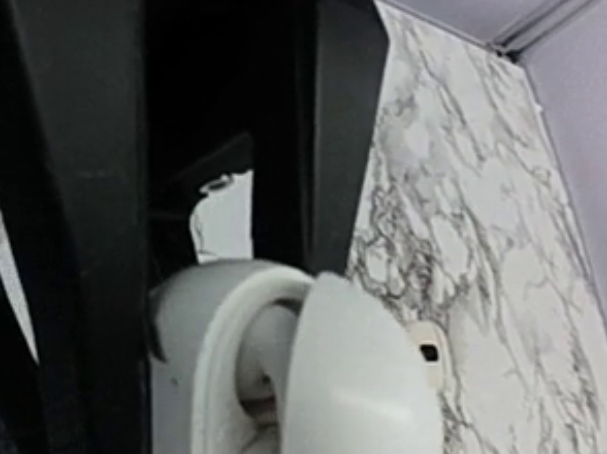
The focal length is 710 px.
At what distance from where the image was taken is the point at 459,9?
82.7cm

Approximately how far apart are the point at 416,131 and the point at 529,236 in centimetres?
16.3

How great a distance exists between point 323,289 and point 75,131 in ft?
0.10

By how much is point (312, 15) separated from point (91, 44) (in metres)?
0.04

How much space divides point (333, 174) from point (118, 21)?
38 mm

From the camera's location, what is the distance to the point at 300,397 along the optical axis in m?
0.07

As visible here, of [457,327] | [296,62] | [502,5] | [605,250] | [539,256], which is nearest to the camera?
[296,62]

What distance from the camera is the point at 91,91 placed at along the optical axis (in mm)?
67

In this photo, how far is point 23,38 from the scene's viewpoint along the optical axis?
6.2cm

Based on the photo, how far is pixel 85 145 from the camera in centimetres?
6.7

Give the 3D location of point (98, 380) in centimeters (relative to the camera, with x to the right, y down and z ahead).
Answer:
(-2.0, 1.6, 6.8)

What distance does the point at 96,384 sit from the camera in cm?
6.8

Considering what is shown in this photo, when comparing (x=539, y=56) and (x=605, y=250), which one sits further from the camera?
(x=539, y=56)

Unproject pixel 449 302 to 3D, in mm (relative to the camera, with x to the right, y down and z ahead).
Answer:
(115, 60, 556)

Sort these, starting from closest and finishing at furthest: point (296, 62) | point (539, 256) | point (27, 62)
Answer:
point (27, 62)
point (296, 62)
point (539, 256)

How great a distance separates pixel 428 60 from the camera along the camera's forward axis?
2.276 feet

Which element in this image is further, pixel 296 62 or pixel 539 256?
pixel 539 256

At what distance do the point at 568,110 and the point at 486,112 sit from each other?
0.16m

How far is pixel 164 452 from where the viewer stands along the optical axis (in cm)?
7.1

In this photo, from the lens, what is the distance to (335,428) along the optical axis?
0.07 m

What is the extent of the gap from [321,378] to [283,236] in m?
0.03

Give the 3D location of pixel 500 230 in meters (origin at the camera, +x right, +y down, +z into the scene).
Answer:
(0.184, 0.004, 0.648)

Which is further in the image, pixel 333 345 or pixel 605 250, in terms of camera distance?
pixel 605 250
